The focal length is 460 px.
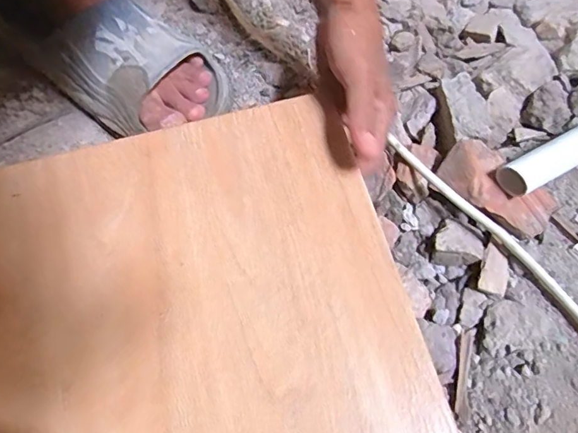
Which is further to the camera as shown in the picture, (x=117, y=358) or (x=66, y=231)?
(x=66, y=231)

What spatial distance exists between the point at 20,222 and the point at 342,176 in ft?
0.792

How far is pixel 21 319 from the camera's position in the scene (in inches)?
13.07

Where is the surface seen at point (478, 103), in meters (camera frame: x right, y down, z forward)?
(0.188, -0.112, 0.446)

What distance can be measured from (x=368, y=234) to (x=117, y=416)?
7.87 inches

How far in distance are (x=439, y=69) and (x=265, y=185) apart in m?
0.257

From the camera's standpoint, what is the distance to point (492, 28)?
500 millimetres

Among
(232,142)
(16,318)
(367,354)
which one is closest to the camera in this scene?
(367,354)

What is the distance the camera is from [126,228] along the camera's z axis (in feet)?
1.172

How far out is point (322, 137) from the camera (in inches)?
14.84

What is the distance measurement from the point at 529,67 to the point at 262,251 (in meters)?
0.354

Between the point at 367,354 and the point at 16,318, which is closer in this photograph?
the point at 367,354

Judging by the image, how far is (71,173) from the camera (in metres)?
0.380

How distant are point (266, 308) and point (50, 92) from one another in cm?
38.6

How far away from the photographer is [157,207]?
1.189ft

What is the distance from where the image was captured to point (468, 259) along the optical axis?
405 millimetres

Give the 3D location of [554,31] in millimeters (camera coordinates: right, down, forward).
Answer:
(292, -204, 485)

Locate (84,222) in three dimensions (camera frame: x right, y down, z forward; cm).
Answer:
(-15.0, 0.4, 36.1)

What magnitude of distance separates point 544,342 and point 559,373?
2.5 centimetres

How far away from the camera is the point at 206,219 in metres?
0.354

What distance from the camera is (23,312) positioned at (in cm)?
33.4

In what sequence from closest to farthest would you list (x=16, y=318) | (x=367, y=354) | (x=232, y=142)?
(x=367, y=354) < (x=16, y=318) < (x=232, y=142)

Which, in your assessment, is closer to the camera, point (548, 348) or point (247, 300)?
point (247, 300)
